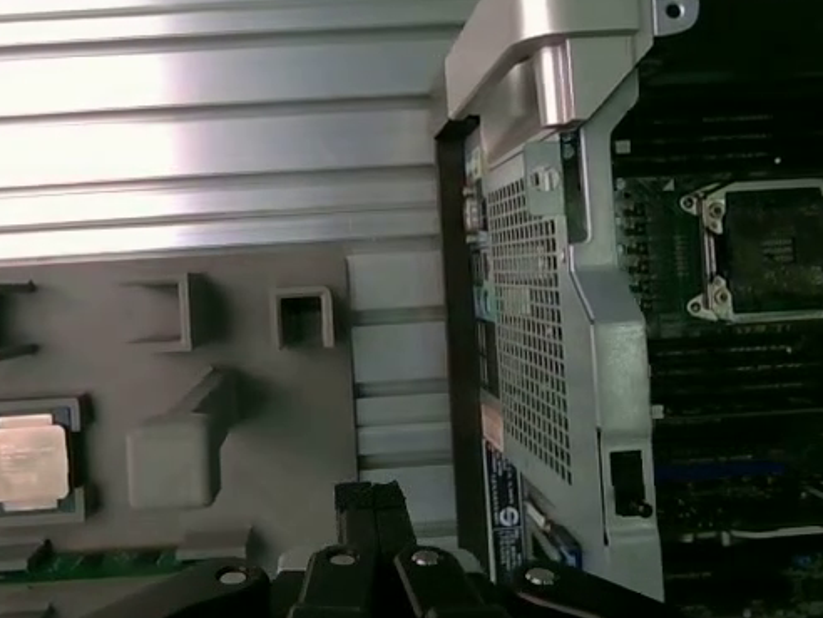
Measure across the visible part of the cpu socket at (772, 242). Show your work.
Actual size ≈ 7.5 cm
Edge pixels: (769, 181), (778, 321)
Size in the image = √((778 - 769)² + (321 - 181)²) = 140 px
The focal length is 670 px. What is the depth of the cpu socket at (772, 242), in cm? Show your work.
Depth = focal length · actual size / size in the image = 670 · 7.5 / 140 = 35.9 cm
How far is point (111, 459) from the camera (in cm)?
35.7
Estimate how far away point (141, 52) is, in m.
0.37
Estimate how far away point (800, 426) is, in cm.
35.1
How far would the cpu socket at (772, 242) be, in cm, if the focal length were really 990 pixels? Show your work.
Depth = focal length · actual size / size in the image = 990 · 7.5 / 140 = 53.0 cm
